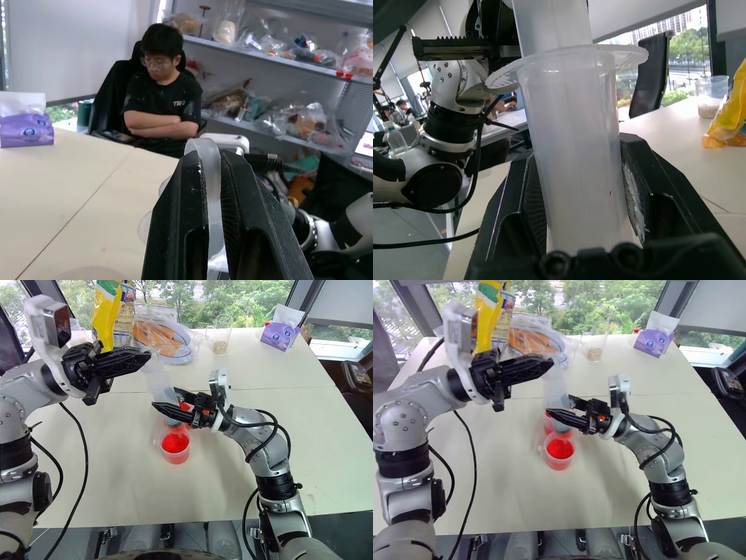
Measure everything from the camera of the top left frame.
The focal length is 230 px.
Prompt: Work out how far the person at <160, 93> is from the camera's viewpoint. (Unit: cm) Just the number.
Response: 112.8

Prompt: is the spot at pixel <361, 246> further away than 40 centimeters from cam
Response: nope

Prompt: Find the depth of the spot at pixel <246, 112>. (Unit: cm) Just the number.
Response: 167.3

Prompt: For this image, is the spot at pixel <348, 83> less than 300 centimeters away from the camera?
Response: yep

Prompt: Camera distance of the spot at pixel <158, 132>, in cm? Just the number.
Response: 111.6

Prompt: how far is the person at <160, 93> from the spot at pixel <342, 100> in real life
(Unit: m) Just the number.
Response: 1.299

